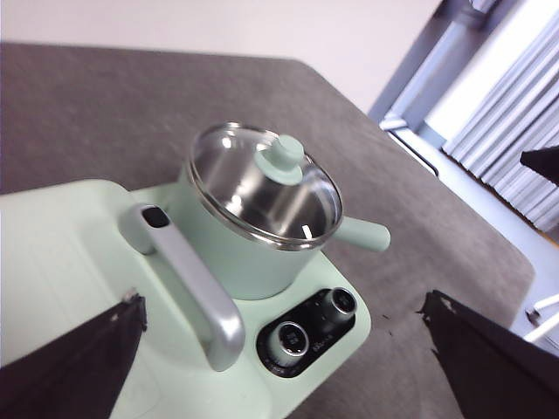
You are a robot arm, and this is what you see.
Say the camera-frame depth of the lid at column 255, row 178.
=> 35.5 cm
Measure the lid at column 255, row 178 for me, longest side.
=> 14.9 cm
